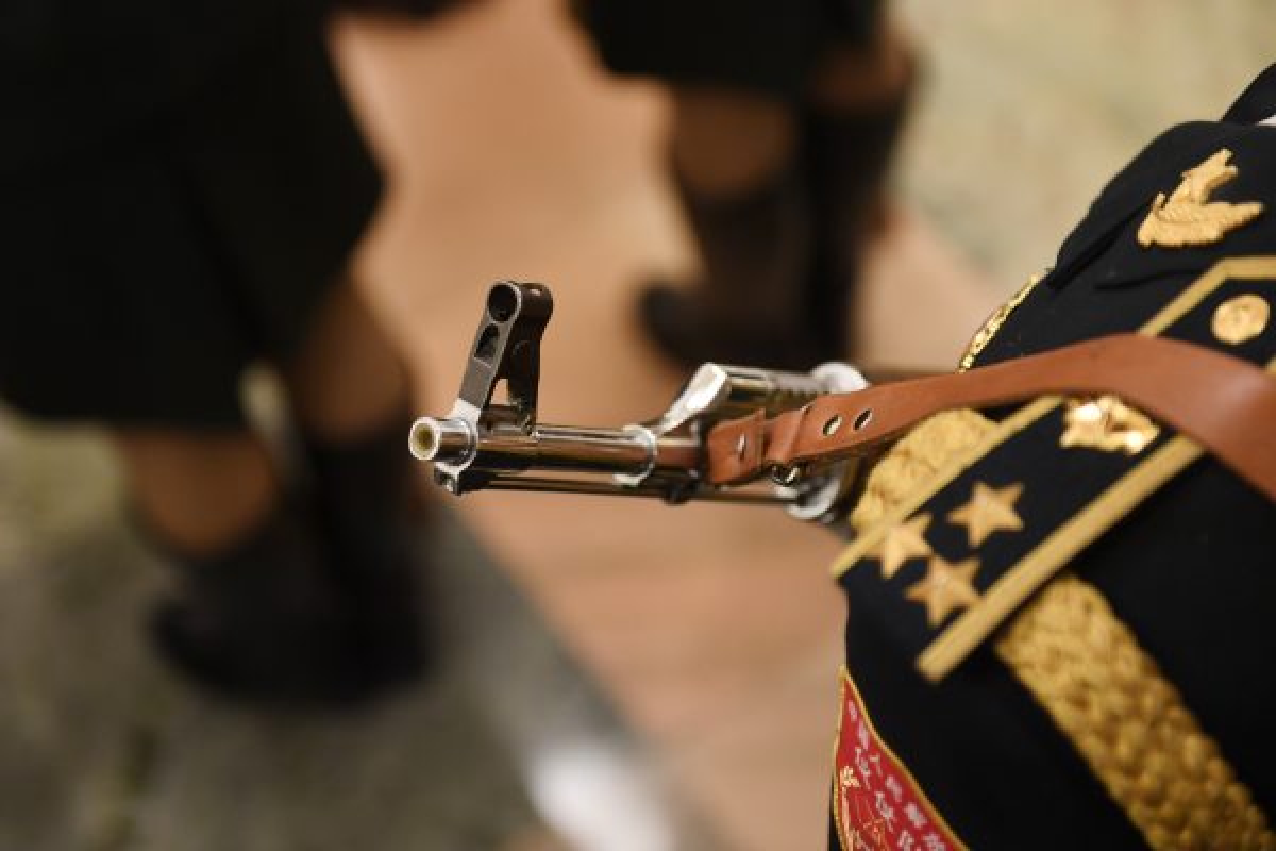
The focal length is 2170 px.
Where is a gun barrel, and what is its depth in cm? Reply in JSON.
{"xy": [551, 447], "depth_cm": 97.3}
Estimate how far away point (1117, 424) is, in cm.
87.3
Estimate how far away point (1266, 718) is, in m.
0.84
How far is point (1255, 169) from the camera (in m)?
0.90
